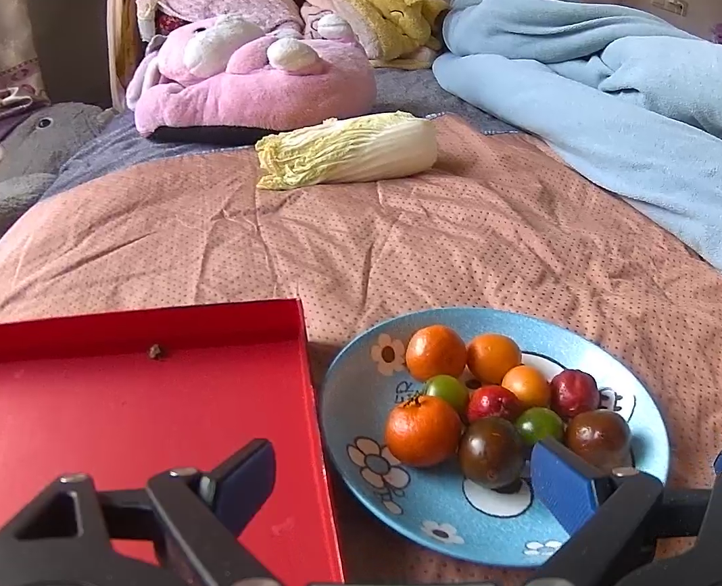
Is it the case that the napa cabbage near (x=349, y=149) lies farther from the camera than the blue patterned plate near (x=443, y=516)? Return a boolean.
true
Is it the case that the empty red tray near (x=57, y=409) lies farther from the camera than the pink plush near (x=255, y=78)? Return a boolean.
false
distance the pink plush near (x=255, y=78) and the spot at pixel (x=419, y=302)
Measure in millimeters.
426 mm
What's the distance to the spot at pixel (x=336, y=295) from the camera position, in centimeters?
38.9 cm
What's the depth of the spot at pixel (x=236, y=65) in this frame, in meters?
0.642 m
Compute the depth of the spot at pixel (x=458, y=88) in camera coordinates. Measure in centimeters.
91.0 cm
